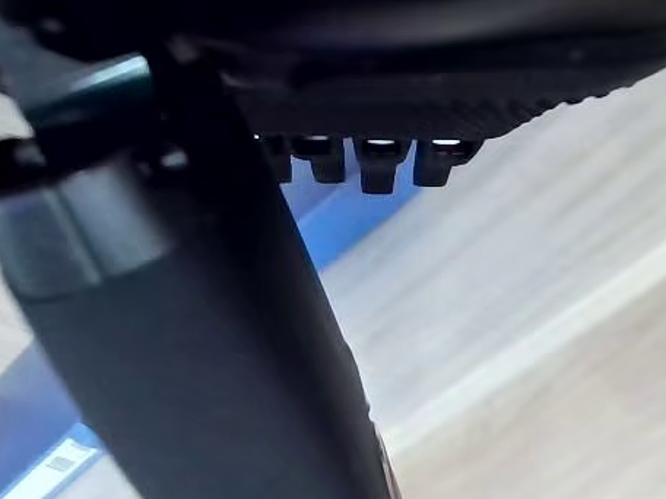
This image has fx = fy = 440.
closest to cam between the surface at (656, 177) and the surface at (100, 85)?
[a] the surface at (100, 85) [b] the surface at (656, 177)
[a] the surface at (100, 85)
How far back from the lens is the surface at (563, 327)?
[a] 345 millimeters [b] 164 millimeters
[b] 164 millimeters
I'm checking: the surface at (471, 310) further than 300 millimeters from the camera?
[a] Yes [b] No
[b] No
Give me the depth of the surface at (286, 329).
[a] 37 millimeters [b] 55 millimeters
[b] 55 millimeters
Camera-to-surface at (615, 266) range?
[a] 52 millimeters [b] 30 millimeters [c] 159 millimeters [d] 91 millimeters
[c] 159 millimeters
Find the depth of the surface at (530, 107).
[a] 67 millimeters [b] 117 millimeters [c] 38 millimeters
[a] 67 millimeters
